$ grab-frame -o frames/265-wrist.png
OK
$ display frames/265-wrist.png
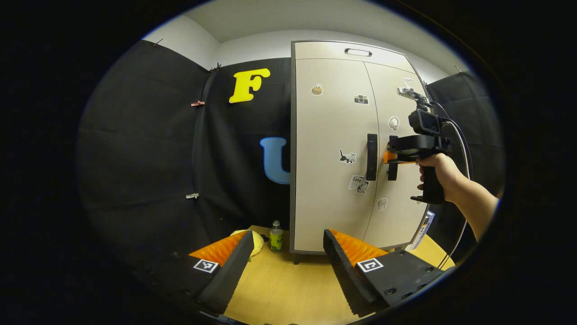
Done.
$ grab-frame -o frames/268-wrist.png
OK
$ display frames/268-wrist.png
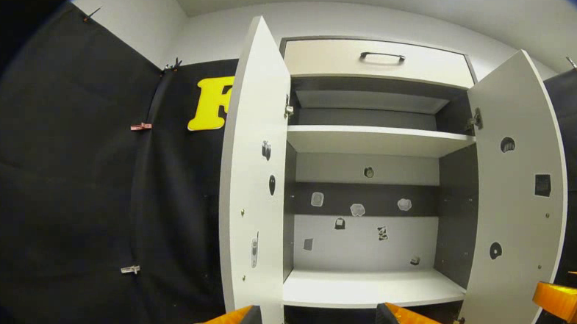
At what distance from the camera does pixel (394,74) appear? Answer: Roughly 52.0 centimeters
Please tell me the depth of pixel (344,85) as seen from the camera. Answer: Roughly 59.9 centimeters
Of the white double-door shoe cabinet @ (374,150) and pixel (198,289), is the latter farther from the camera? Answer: Yes
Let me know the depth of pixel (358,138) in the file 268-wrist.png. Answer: Roughly 56.6 centimeters
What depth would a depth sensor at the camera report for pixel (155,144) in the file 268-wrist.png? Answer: Roughly 99.0 centimeters
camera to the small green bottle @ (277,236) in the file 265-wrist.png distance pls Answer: Roughly 63.3 centimeters
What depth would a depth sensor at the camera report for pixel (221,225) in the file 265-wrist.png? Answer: Roughly 96.0 centimeters
